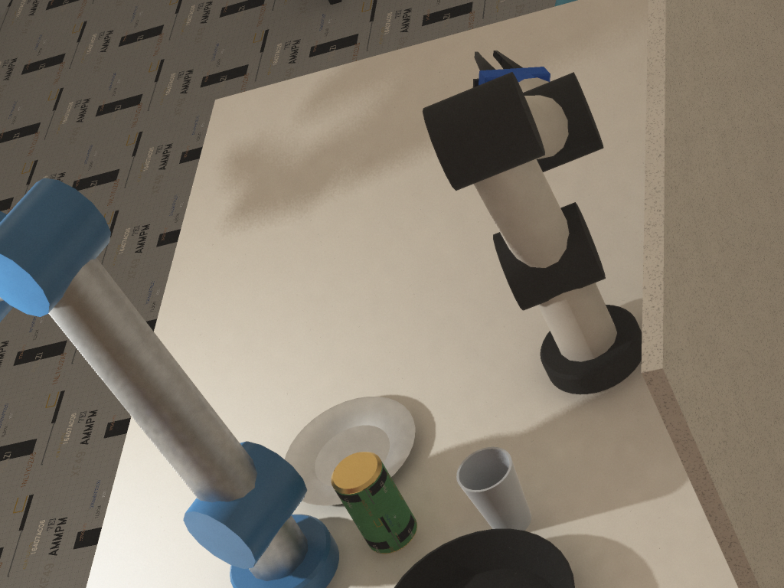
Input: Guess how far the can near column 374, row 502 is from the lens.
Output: 2.48 m.
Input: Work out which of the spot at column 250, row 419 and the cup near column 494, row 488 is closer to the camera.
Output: The cup near column 494, row 488.
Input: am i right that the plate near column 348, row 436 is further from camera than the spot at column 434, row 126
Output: Yes.
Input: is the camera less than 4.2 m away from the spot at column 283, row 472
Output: Yes.
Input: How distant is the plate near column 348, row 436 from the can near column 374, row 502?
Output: 0.25 m.
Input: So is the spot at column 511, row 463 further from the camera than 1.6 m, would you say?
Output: Yes.
